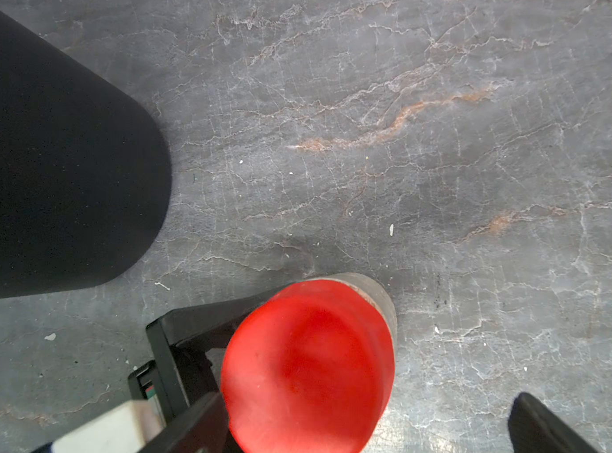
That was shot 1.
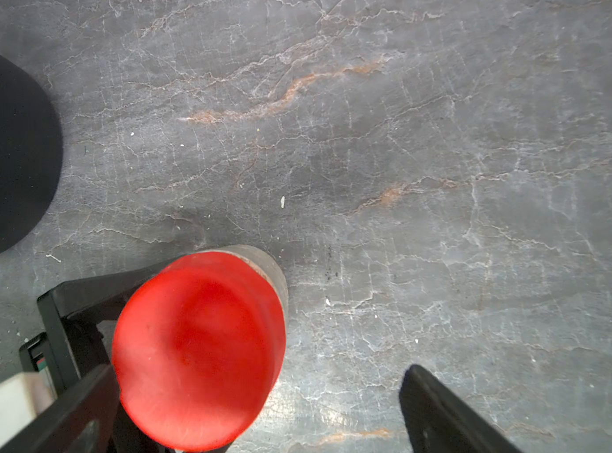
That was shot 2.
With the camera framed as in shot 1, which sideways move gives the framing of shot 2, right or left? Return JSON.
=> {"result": "right"}
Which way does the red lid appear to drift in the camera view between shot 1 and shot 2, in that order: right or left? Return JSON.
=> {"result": "left"}
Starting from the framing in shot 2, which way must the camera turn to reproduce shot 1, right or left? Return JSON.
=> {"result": "left"}
